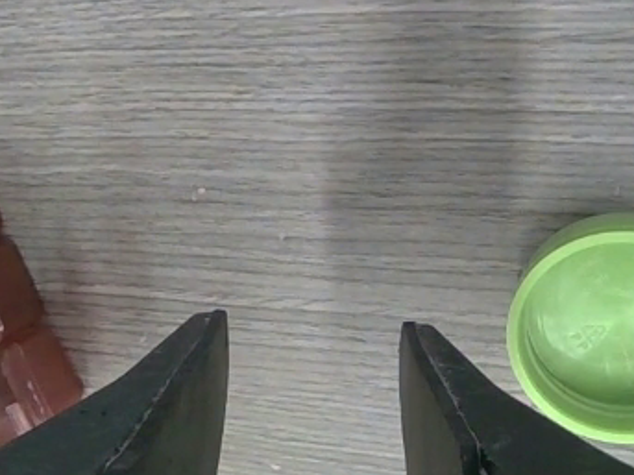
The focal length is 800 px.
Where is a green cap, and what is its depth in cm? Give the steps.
Pixel: (625, 313)
Edges: (627, 215), (627, 442)
Size in pixels = 442 - 215 = 227 px
True size ≈ 5.0 cm
Distance from the camera = focal length * true size / size in pixels = 800 * 5.0 / 227 = 17.6 cm
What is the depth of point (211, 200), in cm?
21.4
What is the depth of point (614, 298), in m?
0.182
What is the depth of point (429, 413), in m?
0.104
